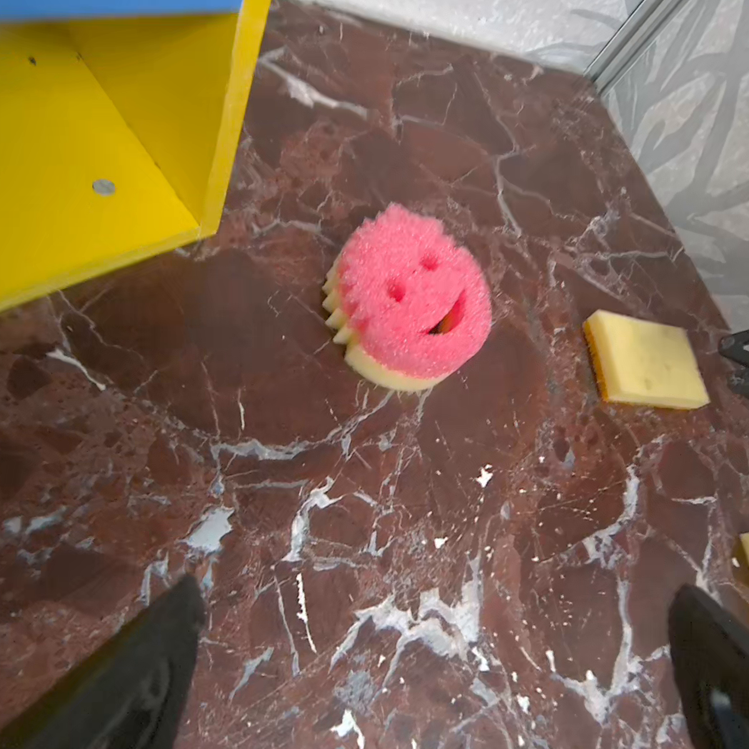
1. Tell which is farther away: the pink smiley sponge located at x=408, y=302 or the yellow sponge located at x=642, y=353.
The yellow sponge.
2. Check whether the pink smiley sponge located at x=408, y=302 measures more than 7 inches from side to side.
No.
